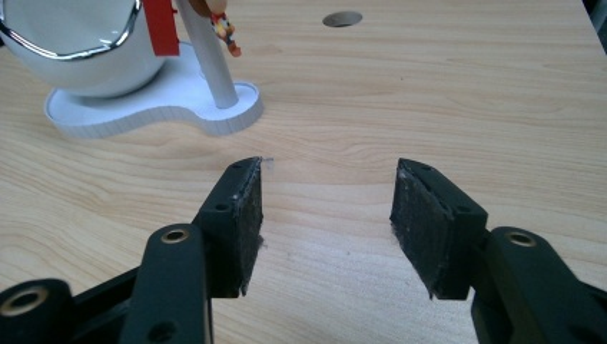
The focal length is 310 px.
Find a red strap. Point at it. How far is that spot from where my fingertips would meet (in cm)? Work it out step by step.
Where the fingertips would meet: pixel (327, 189), depth ≈ 11.2 cm
Red strap: pixel (169, 45), depth ≈ 21.3 cm
Ahead = object depth - fingertip depth = 21.3 - 11.2 = 10.1 cm
Right of the fingertips ≈ -10.1 cm
Down from the fingertips ≈ -9.4 cm
Straight-line distance = sqrt(ahead^2 + right^2 + down^2) = sqrt(10.1^2 + (-10.1)^2 + (-9.4)^2) = 17.1 cm
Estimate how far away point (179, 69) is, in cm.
32.8
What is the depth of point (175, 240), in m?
0.068
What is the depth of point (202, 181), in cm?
22.6
